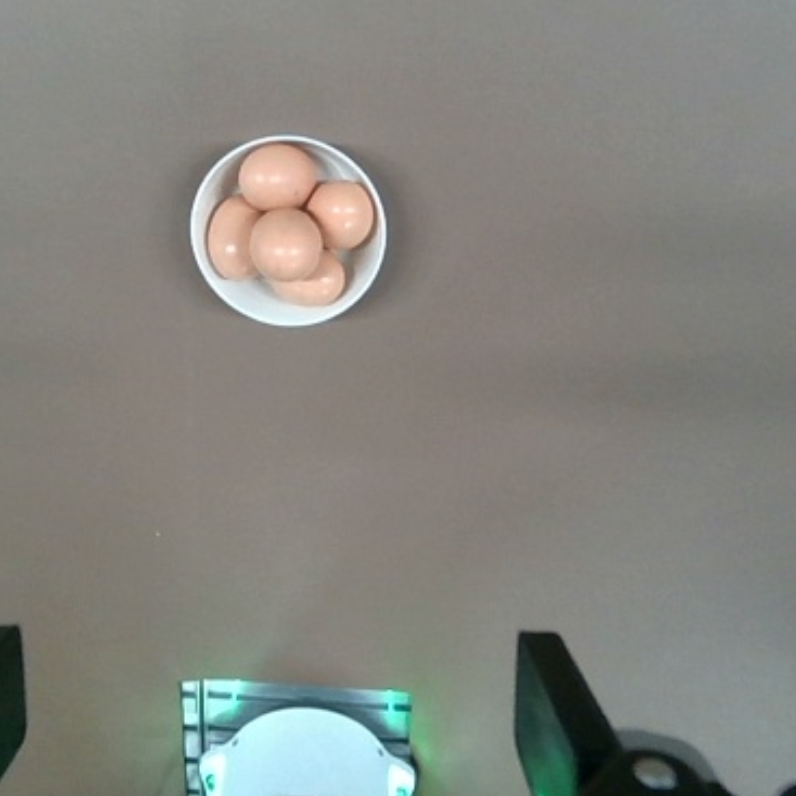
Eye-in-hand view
Q1. Without touching the camera, which way should the bowl at <252, 298> be moved sideways so that it's centred horizontally in the frame?
A) left B) right
A1. B) right

Q2. In the image, which vertical direction moves the gripper toward the brown egg at <287, 241>?
A) down B) up
A2. B) up

Q3. The brown egg at <287, 241> needs to end up where the bowl at <252, 298> is; how far left/right, up/down and forward/back should it go by the camera's axes?
A) 1.0 in right, 1.2 in up, 1.8 in forward B) 1.0 in right, 1.2 in down, 1.8 in forward C) 1.0 in left, 1.2 in down, 1.8 in forward D) 1.0 in left, 1.2 in up, 1.8 in forward
A3. C) 1.0 in left, 1.2 in down, 1.8 in forward

